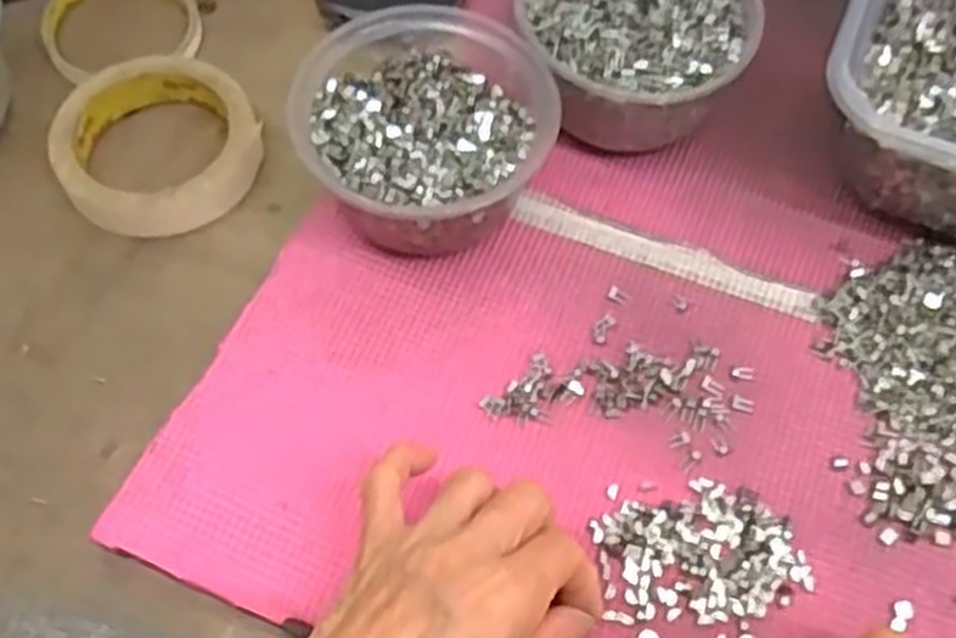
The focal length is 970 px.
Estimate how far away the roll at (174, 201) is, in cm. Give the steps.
Edges: (47, 146), (263, 146)
Physical size ≈ 10.8 cm
Size in the image = 263 - 47 = 216 px
Depth = focal length · physical size / size in the image = 970 · 10.8 / 216 = 48.5 cm
